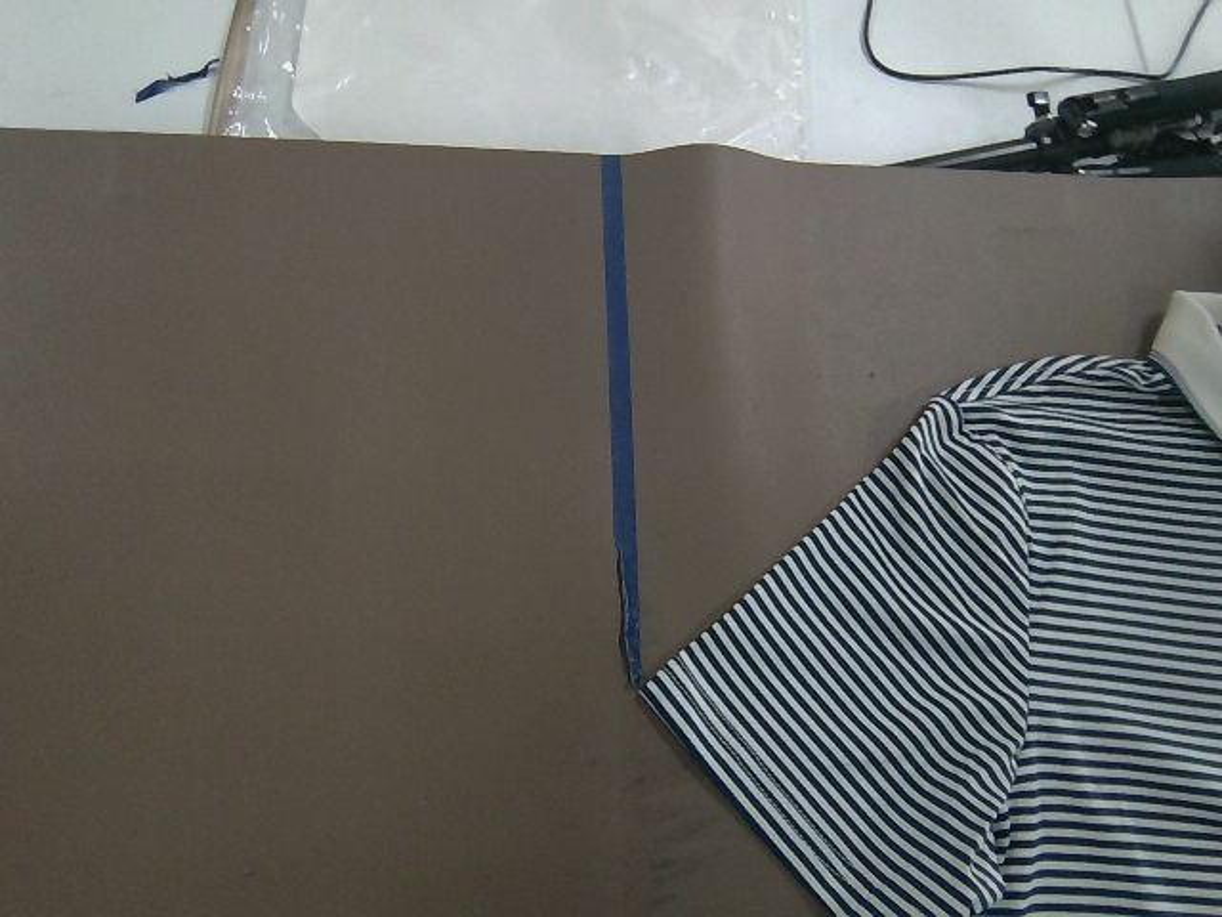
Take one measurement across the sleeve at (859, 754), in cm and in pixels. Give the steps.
Actual span ≈ 16.0 cm
Edges: (769, 842), (1026, 591)
Apparent span = √((1026 - 769)² + (842 - 591)²) = 359 px
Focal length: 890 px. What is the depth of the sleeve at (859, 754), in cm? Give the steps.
Distance from the camera = focal length × actual span / apparent span = 890 × 16.0 / 359 = 39.7 cm
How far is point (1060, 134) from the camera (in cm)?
55.5
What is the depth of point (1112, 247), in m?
0.461
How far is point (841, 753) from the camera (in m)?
0.367
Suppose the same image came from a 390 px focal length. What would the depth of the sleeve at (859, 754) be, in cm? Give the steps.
Distance from the camera = focal length × actual span / apparent span = 390 × 16.0 / 359 = 17.4 cm
